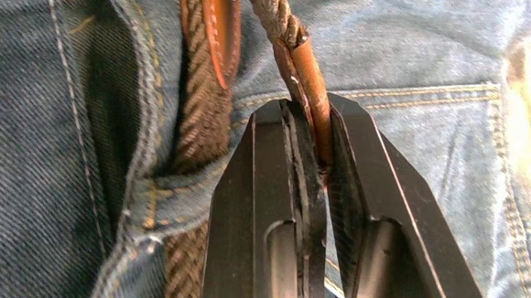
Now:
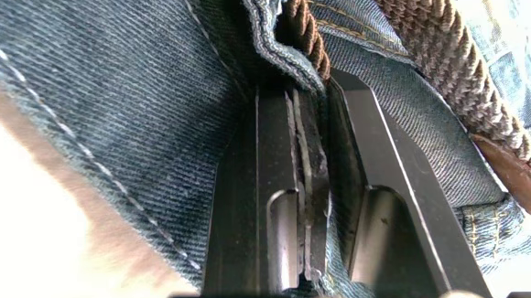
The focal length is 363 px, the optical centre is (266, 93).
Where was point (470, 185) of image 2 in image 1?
out of view
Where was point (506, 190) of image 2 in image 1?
out of view
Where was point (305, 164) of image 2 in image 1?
on the gripper
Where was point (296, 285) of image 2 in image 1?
on the gripper
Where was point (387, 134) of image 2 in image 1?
on the gripper
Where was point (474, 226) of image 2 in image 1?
out of view
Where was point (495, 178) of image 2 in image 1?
out of view
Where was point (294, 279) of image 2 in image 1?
on the gripper
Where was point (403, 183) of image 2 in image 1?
on the gripper
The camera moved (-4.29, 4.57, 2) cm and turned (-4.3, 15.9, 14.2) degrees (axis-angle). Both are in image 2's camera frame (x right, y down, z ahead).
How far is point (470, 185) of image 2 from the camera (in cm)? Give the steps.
Same point in image 1: out of view, so can't triangulate
Depth by eye ≈ 12.7 cm
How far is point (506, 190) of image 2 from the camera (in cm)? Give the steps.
Same point in image 1: out of view, so can't triangulate
Depth by eye ≈ 13.4 cm
